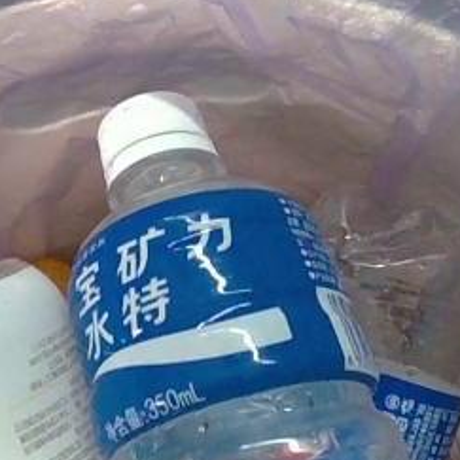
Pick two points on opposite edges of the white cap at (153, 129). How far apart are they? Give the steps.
Physical size ≈ 2.8 cm
Opposite edges: (99, 147), (198, 116)
Apparent size = √((198 − 99)² + (147 − 116)²) = 104 px
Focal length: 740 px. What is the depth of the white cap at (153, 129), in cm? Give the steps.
Distance = focal length × physical size / apparent size = 740 × 2.8 / 104 = 19.9 cm
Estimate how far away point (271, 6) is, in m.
0.180
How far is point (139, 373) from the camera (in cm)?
14.6
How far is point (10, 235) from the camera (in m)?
0.275
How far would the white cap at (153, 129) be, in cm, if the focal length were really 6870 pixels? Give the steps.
Distance = focal length × physical size / apparent size = 6870 × 2.8 / 104 = 185.0 cm
